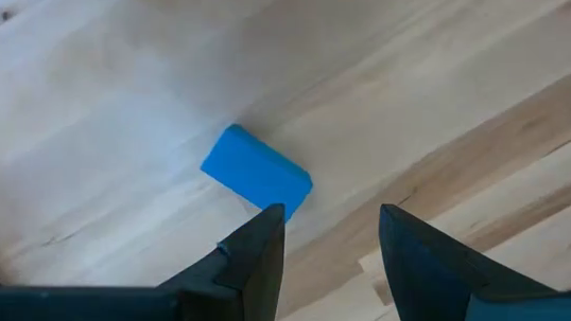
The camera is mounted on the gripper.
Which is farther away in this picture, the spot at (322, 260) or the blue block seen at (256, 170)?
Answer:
The spot at (322, 260)
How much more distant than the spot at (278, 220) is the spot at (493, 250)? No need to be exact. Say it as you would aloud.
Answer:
Fourteen centimetres
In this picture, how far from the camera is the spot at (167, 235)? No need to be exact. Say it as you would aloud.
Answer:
Twenty-three centimetres
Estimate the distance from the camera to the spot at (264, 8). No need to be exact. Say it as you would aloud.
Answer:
Twenty centimetres
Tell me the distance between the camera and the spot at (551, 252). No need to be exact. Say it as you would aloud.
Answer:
Twenty-four centimetres
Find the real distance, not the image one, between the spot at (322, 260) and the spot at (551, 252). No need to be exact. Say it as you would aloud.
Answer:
Seventeen centimetres
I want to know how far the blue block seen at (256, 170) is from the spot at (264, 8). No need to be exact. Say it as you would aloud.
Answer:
Ten centimetres
